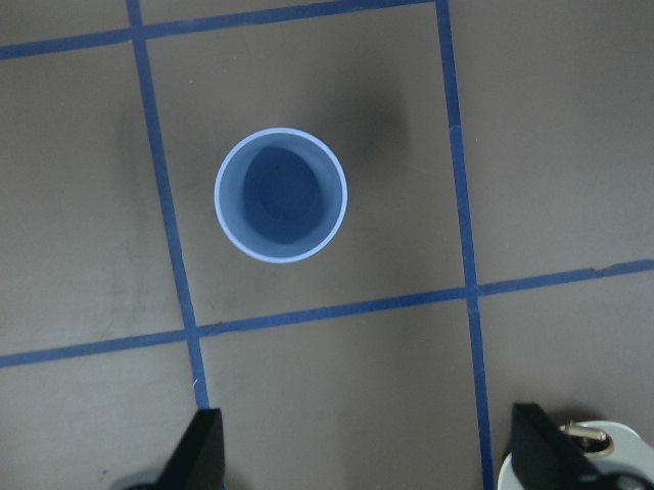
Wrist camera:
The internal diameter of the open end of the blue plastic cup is 0.073 metres.
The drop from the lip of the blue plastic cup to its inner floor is 0.101 metres.
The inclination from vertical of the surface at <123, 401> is 90 degrees.
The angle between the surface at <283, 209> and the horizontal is 2 degrees.
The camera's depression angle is 82 degrees.
